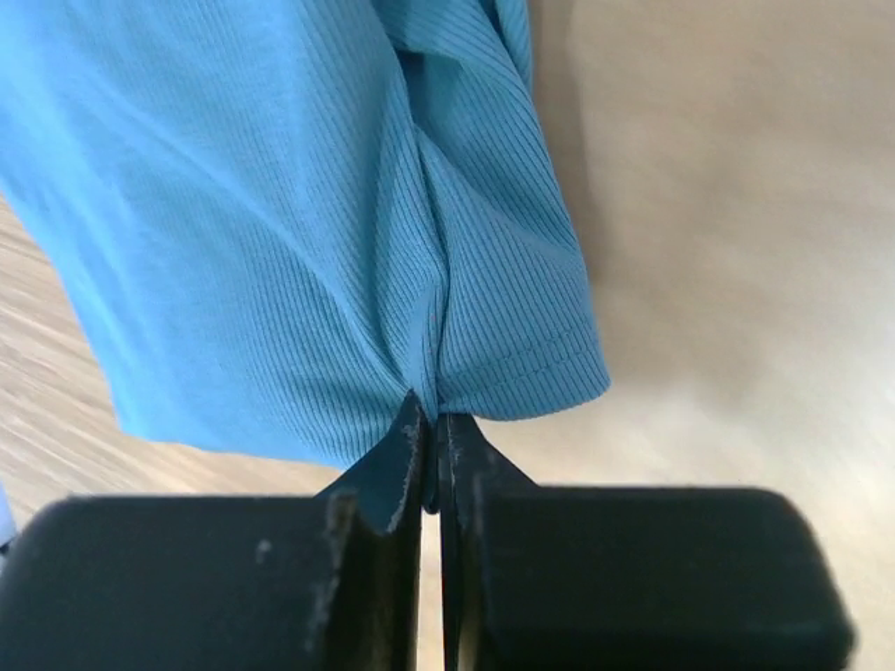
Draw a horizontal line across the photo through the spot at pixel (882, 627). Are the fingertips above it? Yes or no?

Yes

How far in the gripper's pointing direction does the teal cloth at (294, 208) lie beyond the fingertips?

4.8 centimeters

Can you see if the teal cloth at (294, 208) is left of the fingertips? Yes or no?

Yes

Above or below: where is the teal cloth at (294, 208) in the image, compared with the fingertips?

Above

